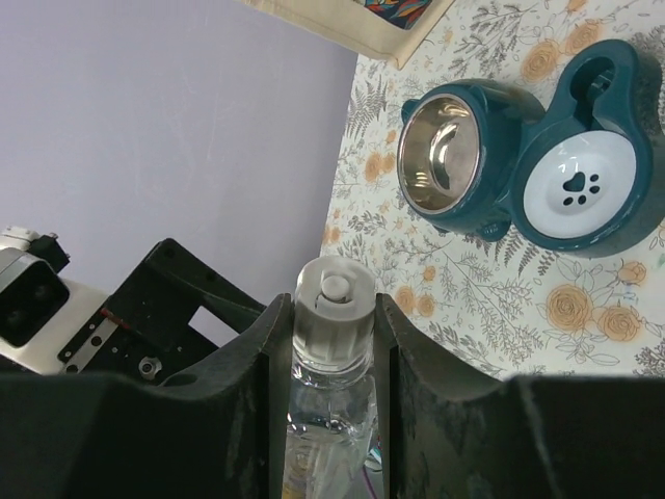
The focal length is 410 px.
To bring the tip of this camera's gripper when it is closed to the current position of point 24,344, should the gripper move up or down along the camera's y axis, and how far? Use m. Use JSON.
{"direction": "down", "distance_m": 0.032}

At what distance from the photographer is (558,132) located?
338 mm

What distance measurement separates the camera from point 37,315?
0.764 feet

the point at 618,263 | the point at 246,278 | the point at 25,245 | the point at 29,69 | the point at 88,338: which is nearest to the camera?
the point at 25,245

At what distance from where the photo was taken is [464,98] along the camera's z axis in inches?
14.65

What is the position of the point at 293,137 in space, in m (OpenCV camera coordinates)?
(-0.077, -0.209, 0.731)

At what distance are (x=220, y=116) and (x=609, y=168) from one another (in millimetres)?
563

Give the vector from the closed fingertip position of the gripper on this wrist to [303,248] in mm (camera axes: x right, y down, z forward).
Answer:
(-61, -29, 638)

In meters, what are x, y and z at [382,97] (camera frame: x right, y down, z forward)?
(0.071, -0.241, 0.623)

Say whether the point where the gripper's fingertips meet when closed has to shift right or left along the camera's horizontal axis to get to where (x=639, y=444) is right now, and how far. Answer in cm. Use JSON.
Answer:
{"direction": "right", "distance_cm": 2.5}

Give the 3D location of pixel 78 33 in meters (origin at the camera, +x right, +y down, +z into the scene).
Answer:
(-0.359, -0.306, 0.560)

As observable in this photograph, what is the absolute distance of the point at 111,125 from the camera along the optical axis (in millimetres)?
602

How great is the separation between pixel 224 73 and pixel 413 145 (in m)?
0.380

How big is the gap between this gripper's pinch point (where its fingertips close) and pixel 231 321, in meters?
0.145

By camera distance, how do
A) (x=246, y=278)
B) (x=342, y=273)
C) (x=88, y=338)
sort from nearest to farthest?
(x=342, y=273), (x=88, y=338), (x=246, y=278)

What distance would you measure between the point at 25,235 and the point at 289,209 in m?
0.541

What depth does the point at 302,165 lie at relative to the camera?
2.462 feet

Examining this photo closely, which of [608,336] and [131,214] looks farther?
[131,214]

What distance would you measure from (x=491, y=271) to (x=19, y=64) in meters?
0.655

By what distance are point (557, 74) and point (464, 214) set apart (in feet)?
0.505

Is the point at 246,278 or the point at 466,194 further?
the point at 246,278

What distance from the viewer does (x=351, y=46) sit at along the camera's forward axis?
55.5 centimetres

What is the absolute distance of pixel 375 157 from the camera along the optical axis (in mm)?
623

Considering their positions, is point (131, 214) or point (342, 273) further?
point (131, 214)

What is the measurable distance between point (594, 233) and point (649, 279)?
52 mm

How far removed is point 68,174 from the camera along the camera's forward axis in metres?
0.591

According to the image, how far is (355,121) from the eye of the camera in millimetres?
689
